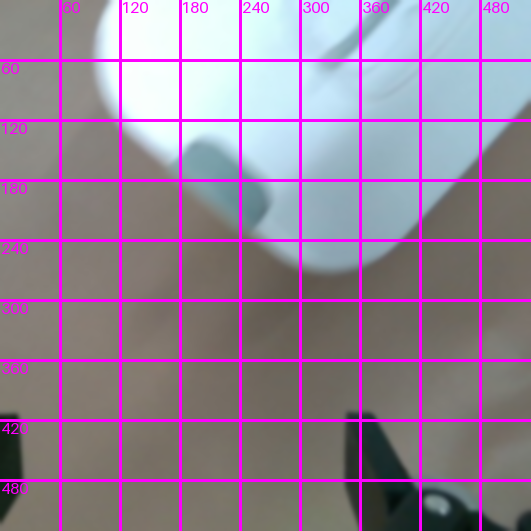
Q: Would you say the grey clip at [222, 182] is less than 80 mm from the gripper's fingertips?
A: no
